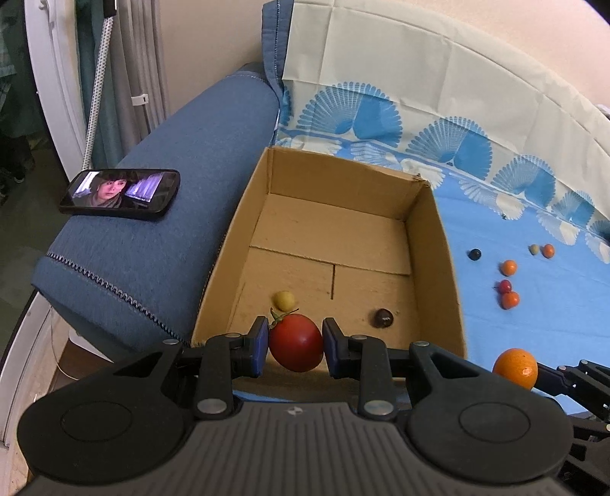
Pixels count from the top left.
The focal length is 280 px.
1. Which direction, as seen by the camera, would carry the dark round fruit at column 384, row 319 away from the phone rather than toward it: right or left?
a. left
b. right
b
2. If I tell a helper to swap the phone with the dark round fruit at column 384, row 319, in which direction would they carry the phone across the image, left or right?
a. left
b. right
b
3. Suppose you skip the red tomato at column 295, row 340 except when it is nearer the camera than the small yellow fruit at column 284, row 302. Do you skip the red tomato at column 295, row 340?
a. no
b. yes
a
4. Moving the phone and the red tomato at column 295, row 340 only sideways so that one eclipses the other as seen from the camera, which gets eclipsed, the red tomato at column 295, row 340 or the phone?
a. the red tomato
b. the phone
b
